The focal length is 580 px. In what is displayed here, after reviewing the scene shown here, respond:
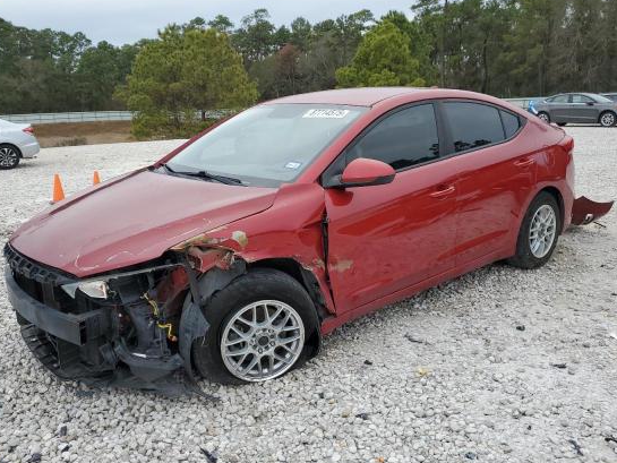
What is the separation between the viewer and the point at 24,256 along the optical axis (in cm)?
333

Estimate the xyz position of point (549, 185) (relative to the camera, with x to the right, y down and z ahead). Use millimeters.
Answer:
(2147, -413, 5161)

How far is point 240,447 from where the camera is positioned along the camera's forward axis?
9.53ft

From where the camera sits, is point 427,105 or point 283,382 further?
point 427,105

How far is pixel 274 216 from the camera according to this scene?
3342 mm

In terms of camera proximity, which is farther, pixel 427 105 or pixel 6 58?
pixel 6 58

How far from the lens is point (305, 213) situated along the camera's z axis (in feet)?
11.3

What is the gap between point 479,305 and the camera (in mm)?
4586

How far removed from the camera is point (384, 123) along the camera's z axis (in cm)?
402

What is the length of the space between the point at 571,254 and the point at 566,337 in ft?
6.83

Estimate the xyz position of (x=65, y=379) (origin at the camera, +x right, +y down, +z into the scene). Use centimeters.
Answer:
(-135, 82, 322)

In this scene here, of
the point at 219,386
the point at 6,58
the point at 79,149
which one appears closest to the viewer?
the point at 219,386

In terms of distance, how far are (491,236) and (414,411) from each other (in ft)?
6.60

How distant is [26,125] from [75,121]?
4691cm

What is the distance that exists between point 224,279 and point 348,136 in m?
1.29

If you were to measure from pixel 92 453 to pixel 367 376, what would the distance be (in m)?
1.60

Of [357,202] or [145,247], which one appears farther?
[357,202]

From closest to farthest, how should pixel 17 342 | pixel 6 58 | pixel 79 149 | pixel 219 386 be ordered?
1. pixel 219 386
2. pixel 17 342
3. pixel 79 149
4. pixel 6 58

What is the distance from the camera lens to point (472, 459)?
9.10 feet

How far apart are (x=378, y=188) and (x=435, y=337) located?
3.74 ft

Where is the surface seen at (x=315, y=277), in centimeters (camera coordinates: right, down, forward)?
(4, 28, 351)

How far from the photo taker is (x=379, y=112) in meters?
4.02

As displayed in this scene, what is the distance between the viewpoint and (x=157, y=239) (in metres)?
3.09
